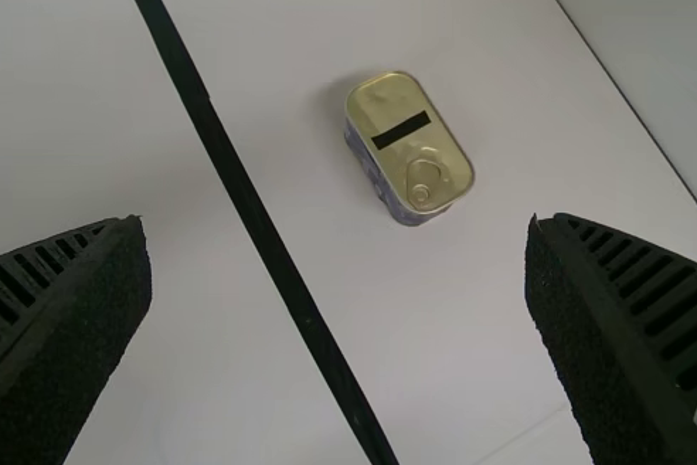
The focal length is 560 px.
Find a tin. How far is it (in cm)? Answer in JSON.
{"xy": [418, 167], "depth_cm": 36.8}
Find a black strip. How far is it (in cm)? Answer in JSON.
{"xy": [182, 68], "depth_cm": 41.7}
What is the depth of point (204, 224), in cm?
38.4
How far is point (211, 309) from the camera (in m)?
0.368
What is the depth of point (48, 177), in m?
0.380
